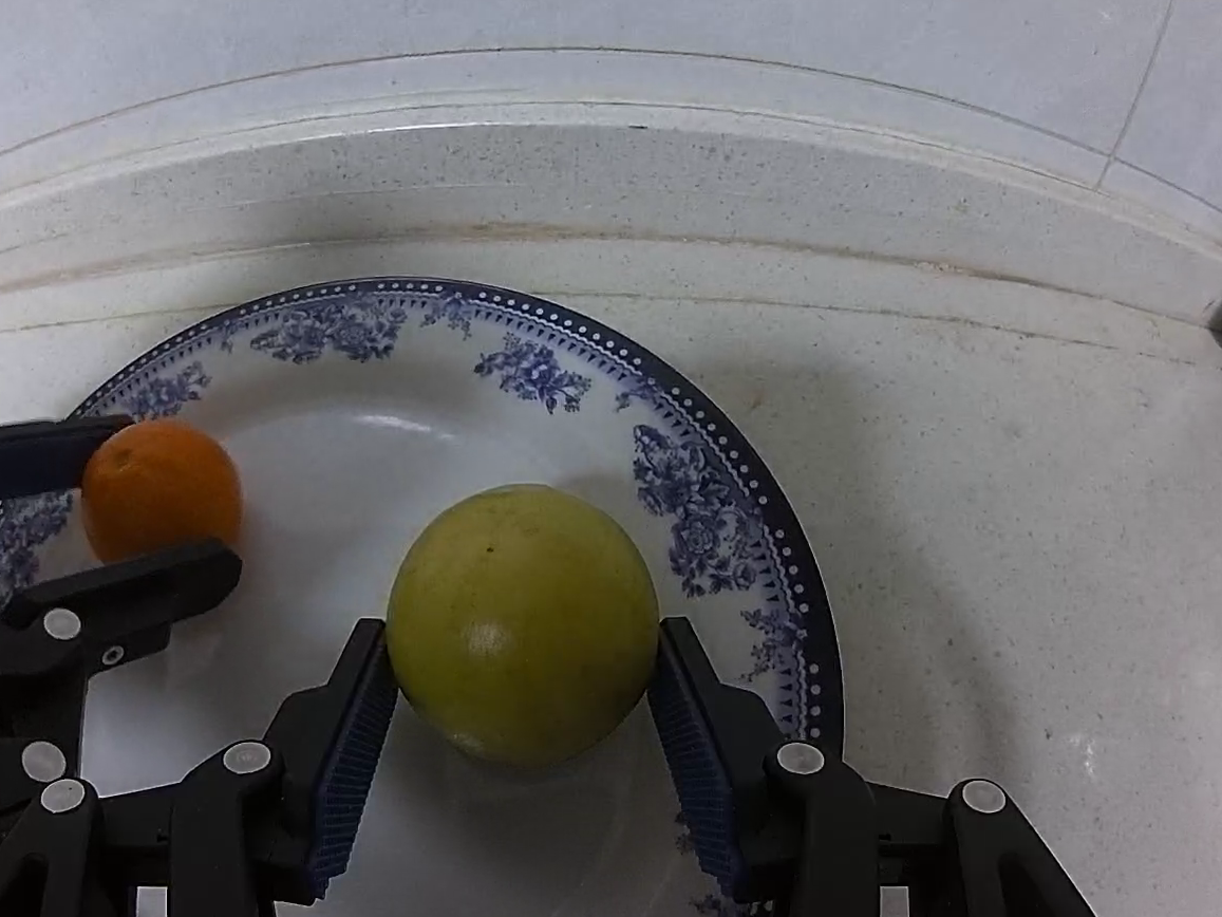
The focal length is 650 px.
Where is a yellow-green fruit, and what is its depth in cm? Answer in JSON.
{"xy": [521, 606], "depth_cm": 9.2}
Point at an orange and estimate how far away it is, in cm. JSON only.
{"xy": [156, 487], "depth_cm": 12.1}
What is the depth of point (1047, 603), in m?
0.13
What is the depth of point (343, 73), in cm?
17.1
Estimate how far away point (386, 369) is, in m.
0.17
